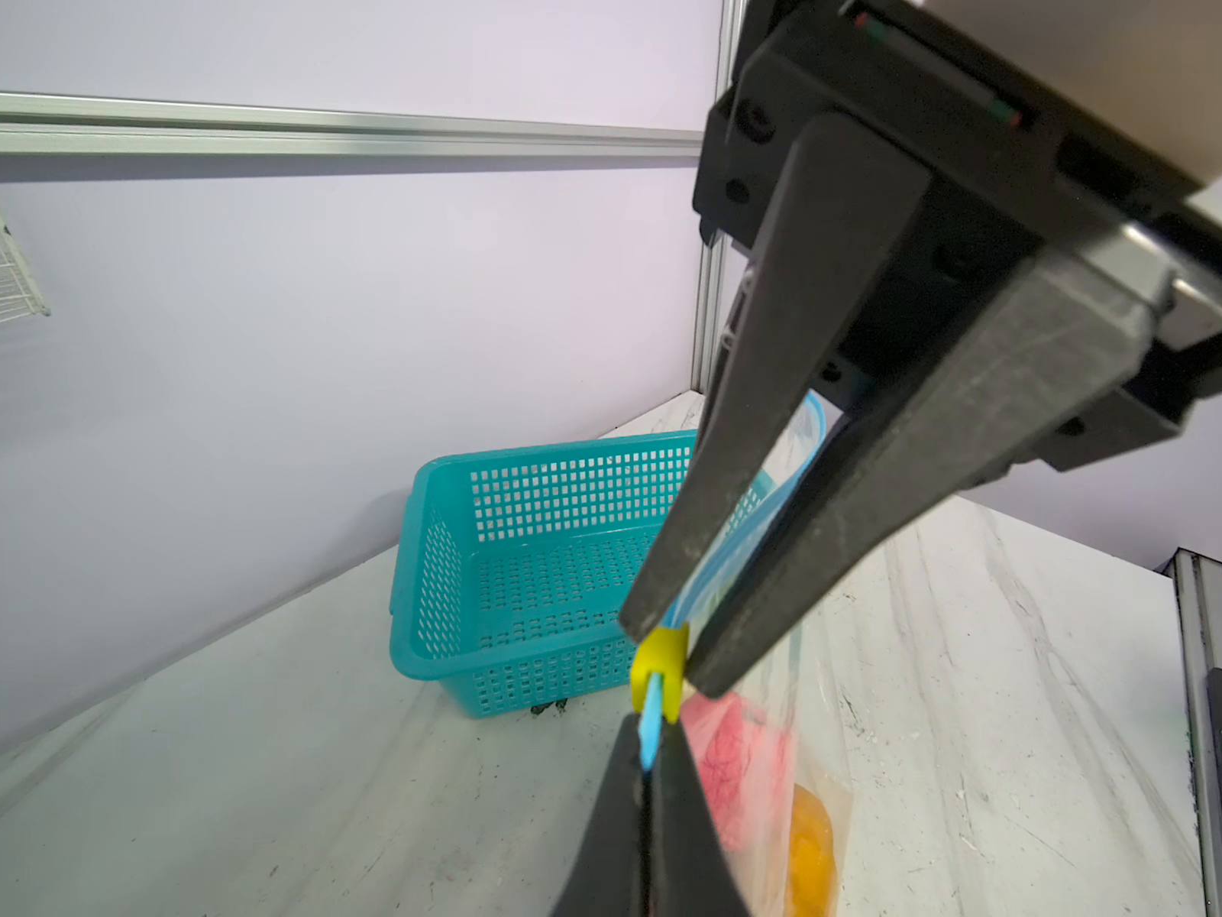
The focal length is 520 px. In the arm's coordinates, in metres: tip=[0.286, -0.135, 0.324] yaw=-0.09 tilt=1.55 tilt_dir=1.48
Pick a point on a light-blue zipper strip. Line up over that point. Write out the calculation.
Light-blue zipper strip: pixel (653, 736)
Spot straight below the gripper: (650, 750)
Gap right in the picture ≈ -0.001 m
Gap up in the picture ≈ -0.005 m, after correcting for the viewing angle (in raw pixels, the point is above the landing spot)
Picture right, in the arm's axes = (cos(yaw), sin(yaw)) = (cos(-0.09), sin(-0.09)) = (0.996, -0.090)
Picture up, in the arm's axes = (-sin(yaw), cos(yaw)) = (0.090, 0.996)
Move = gap right × picture right + gap up × picture up = -0.001 × (0.996, -0.090) + (-0.005) × (0.090, 0.996) = (-0.001, -0.005) m
Goal = tip + move = (0.286, -0.135) + (-0.001, -0.005) = (0.285, -0.140) m
Distance to move = √((-0.001)² + (-0.005)²) = 0.005 m
Lined up before moving (within 0.02 m)? 0.005 < 0.02, so yes
